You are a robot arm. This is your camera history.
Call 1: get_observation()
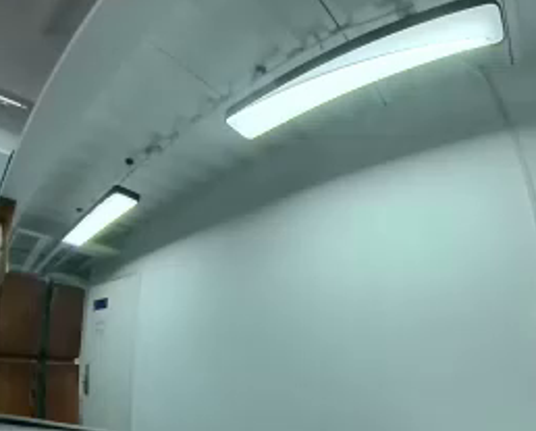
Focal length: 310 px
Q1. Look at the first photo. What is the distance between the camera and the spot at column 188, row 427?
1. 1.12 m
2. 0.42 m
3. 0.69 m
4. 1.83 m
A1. 4

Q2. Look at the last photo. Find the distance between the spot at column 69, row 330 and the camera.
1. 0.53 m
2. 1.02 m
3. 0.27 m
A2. 1

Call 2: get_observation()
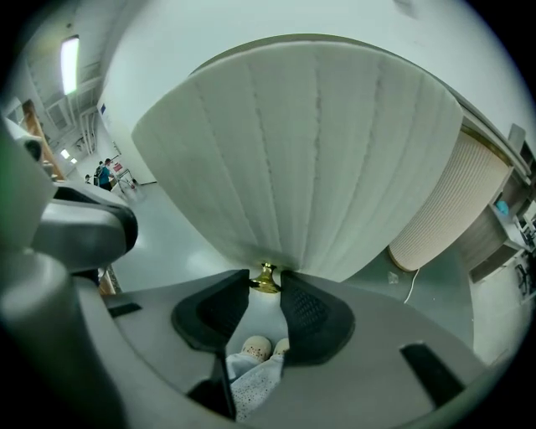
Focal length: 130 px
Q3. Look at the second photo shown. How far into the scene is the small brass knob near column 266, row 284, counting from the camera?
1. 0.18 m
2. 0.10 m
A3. 2

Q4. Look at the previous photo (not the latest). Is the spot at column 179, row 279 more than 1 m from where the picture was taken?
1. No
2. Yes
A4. 2

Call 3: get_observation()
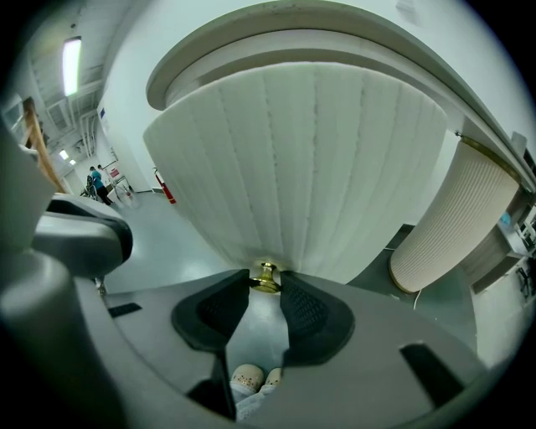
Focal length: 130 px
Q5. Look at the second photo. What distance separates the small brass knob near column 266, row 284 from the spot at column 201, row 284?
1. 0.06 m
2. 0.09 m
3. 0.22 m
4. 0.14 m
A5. 1

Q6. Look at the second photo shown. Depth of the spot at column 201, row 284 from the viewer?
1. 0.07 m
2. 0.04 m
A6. 1

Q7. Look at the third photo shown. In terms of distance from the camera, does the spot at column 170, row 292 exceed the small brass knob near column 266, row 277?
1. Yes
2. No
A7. 2

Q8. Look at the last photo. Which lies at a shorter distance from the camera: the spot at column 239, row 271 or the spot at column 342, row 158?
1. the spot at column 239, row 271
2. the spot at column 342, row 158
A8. 2

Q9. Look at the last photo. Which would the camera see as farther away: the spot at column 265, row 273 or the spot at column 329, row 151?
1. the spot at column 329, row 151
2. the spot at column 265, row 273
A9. 2

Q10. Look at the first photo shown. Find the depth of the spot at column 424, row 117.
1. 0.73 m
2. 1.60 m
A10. 2

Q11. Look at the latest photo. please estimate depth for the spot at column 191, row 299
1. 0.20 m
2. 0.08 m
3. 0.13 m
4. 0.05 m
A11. 4

